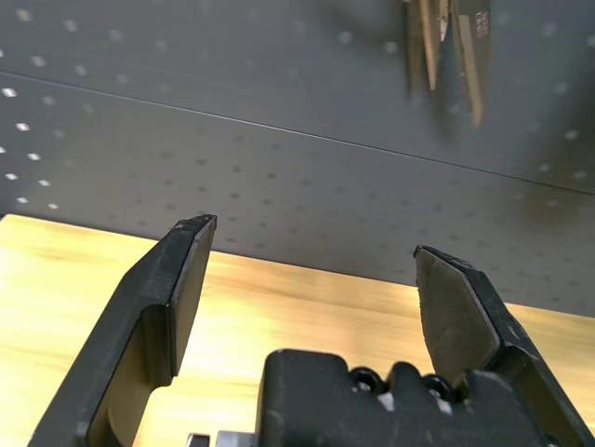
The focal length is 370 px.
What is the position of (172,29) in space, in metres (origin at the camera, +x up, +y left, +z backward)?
(0.098, 0.060, -0.183)

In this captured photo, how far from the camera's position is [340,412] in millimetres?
58

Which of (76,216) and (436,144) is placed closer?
(436,144)

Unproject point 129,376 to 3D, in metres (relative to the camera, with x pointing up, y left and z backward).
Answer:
(-0.028, 0.030, -0.067)

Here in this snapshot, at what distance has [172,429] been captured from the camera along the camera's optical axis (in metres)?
0.202

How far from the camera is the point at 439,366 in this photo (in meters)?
0.101

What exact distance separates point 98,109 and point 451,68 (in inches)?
7.91

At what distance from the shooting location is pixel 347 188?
250 millimetres

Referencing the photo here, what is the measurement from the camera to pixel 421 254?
122 millimetres

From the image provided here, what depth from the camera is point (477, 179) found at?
0.781 ft

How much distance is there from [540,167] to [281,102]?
167mm

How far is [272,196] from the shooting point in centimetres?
25.9

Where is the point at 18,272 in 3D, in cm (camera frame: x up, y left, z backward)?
(-3.4, 19.8, -26.3)

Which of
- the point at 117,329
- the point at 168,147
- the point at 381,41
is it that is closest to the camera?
the point at 117,329

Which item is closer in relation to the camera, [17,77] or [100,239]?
[17,77]

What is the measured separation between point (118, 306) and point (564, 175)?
0.876ft

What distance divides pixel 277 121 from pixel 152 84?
73 millimetres

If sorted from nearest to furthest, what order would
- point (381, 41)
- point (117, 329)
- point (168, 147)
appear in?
1. point (117, 329)
2. point (381, 41)
3. point (168, 147)

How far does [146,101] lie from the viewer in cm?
21.3

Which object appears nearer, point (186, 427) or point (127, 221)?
point (186, 427)

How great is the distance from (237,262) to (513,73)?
217 millimetres

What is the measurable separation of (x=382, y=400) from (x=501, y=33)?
0.188 metres

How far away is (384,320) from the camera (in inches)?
10.43
